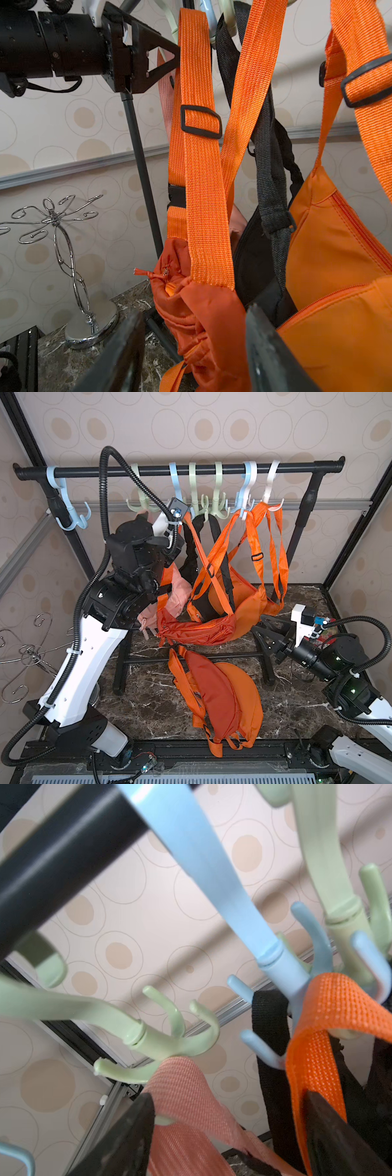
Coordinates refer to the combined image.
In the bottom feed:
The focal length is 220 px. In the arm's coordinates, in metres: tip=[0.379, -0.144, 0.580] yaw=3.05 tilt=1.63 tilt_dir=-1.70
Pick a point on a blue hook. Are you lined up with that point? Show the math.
Blue hook: at (284, 960)
Spot straight below the gripper: (228, 1103)
Offset right in the picture ≈ 0.049 m
Offset up in the picture ≈ 0.017 m
Picture right, in the arm's axes = (cos(yaw), sin(yaw)) = (cos(3.05), sin(3.05)) = (-0.996, 0.091)
Picture up, in the arm's axes = (-sin(yaw), cos(yaw)) = (-0.091, -0.996)
Move = offset right × picture right + offset up × picture up = 0.049 × (-0.996, 0.091) + 0.017 × (-0.091, -0.996) = (-0.050, -0.012) m
Target = tip + move = (0.379, -0.144) + (-0.050, -0.012) = (0.329, -0.156) m
Distance to move = √((-0.050)² + (-0.012)²) = 0.051 m
Lined up (within 0.02 m)? 0.051 ≥ 0.02, so no
